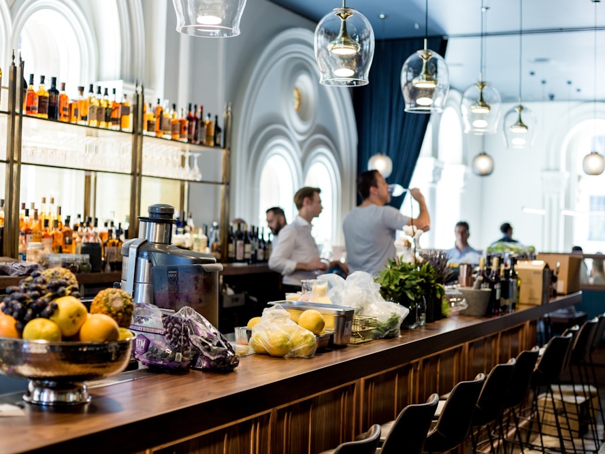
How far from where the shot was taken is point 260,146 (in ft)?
26.3

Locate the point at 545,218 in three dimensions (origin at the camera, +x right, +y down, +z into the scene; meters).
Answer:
(4.71, -0.17, 15.02)

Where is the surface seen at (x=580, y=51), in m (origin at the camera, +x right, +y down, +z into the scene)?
(3.61, -2.28, 10.04)

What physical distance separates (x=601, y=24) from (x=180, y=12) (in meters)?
7.11

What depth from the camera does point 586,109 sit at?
14.4 meters

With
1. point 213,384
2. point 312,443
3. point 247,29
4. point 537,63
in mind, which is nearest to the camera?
point 213,384

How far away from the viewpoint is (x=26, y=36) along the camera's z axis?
19.2ft

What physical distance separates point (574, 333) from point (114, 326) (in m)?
4.03

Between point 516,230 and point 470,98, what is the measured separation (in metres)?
10.2

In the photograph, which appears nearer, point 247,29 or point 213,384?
point 213,384

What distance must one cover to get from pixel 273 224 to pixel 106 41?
90.0 inches

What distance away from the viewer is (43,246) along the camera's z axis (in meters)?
4.93

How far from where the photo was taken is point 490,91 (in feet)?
18.4

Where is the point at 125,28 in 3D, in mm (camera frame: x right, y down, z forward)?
(-1432, -1609, 6333)

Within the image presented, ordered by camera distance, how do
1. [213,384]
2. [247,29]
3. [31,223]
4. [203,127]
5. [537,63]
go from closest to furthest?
1. [213,384]
2. [31,223]
3. [203,127]
4. [247,29]
5. [537,63]

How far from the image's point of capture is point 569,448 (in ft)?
16.6

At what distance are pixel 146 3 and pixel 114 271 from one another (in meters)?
2.53

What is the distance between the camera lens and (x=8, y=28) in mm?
5324

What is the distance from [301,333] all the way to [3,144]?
276 cm

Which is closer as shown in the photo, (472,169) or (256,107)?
(256,107)

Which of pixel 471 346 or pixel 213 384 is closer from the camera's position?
pixel 213 384

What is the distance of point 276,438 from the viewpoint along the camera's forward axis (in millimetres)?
2461

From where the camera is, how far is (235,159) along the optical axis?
7568mm
